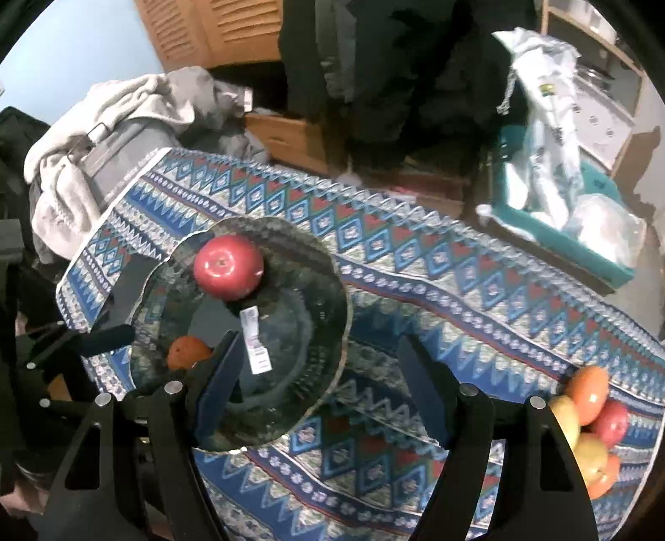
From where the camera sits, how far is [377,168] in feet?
2.33

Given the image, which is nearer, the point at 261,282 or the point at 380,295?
the point at 380,295

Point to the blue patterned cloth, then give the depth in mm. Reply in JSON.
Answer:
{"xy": [436, 266], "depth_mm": 244}

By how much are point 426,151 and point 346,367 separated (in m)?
0.69

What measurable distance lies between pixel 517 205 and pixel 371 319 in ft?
1.12

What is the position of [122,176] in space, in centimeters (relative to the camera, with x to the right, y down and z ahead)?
(-43.3, -19.6, 38.5)

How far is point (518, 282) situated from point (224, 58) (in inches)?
35.27

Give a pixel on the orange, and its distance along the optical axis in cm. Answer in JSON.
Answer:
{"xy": [187, 352], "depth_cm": 21.4}

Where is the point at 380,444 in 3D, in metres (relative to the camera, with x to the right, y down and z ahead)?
(0.041, 0.143, 0.180)

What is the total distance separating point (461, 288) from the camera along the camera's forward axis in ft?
0.77

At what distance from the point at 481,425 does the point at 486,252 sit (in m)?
0.24

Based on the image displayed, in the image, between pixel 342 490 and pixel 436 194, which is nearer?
pixel 342 490

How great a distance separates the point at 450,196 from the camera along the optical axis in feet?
1.94

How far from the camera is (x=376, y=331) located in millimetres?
234

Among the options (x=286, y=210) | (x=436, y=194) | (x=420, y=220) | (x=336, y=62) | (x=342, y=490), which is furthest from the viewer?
(x=436, y=194)

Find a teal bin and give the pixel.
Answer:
(555, 216)

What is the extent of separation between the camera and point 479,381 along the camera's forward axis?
204mm

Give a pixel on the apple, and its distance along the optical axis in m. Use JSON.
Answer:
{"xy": [228, 266], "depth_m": 0.242}

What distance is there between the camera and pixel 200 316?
28.0 cm

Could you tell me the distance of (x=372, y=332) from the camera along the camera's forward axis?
0.771ft

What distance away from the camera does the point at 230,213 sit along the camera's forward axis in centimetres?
34.1
